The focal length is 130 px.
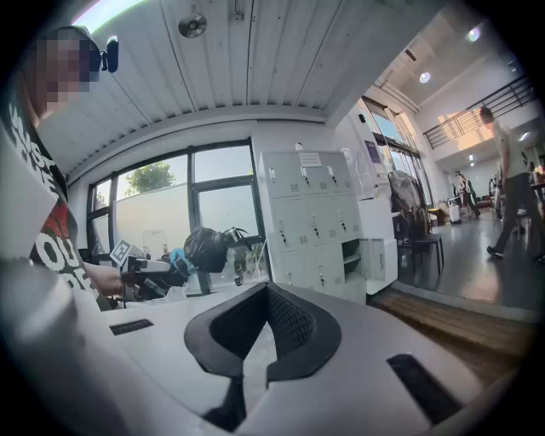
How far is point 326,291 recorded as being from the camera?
1033mm

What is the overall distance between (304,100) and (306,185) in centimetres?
151.9

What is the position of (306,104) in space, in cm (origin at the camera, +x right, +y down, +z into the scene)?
(53.3, -176.1, 156.4)

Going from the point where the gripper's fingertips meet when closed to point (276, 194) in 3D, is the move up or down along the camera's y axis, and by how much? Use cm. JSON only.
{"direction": "up", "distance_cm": 25.2}

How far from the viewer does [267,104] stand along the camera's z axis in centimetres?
150.8

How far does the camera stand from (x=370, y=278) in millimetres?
1019

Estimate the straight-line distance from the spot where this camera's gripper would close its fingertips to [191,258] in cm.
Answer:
23.5

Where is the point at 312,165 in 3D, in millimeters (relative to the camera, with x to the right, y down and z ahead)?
(393, -503, 1141)

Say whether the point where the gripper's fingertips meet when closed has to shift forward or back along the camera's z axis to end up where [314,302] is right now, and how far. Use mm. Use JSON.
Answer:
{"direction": "back", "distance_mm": 34}

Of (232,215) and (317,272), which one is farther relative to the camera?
(232,215)

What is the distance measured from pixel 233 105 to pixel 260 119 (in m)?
0.432

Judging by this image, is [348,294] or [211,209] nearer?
[348,294]

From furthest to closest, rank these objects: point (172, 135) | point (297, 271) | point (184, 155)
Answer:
point (184, 155) → point (172, 135) → point (297, 271)

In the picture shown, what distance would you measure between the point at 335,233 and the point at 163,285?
1.214m

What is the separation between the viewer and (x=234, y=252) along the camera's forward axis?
5.425 feet

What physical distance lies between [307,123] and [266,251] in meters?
2.047

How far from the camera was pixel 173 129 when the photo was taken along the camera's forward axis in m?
1.322

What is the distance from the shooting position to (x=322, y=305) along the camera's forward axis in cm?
6.8

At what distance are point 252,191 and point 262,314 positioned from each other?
1.716 m

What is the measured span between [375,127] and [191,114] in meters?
4.062

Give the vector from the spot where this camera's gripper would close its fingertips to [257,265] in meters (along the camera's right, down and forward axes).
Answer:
(-0.182, 0.583, 1.580)

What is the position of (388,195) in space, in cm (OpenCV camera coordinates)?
(213.6, -42.2, 185.2)

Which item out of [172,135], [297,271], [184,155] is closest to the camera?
[297,271]

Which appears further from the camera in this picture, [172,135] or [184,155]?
[184,155]

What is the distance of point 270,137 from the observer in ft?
5.172

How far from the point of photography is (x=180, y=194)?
159.5 centimetres

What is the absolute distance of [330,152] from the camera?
47.03 inches
